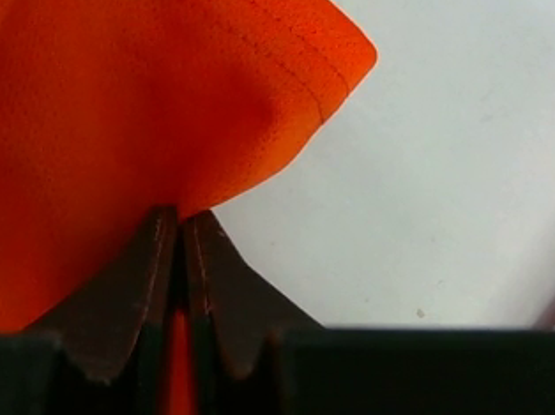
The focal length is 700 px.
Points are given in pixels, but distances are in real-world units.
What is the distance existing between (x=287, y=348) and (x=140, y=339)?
47mm

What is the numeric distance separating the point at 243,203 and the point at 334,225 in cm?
3.1

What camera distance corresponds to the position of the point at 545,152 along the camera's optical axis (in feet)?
0.739

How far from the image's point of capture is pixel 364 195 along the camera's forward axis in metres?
0.188

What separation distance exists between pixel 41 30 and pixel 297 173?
7.8 cm

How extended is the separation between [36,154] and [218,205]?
52 millimetres

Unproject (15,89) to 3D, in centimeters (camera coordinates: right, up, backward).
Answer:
(-4.7, 2.1, -11.5)

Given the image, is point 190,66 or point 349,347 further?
point 190,66

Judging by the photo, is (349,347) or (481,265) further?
(481,265)

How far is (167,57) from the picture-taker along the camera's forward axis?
0.421 feet

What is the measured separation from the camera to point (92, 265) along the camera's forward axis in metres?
0.134

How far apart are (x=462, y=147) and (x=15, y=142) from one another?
0.429 feet

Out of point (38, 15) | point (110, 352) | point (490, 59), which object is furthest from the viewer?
point (490, 59)

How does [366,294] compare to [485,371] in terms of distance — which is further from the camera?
[366,294]

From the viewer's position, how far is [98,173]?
0.129m

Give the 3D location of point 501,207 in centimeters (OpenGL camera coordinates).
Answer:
(6.8, 0.0, -22.3)

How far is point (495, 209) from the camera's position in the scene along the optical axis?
0.222 meters

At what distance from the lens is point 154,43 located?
0.415 ft

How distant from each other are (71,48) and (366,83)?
8.1 cm

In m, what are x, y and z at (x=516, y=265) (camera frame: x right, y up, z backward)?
(0.077, -0.019, -0.240)

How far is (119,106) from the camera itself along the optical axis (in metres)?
0.128

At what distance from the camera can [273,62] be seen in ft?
0.441

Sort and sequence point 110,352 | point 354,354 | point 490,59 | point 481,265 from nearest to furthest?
point 354,354 → point 110,352 → point 490,59 → point 481,265
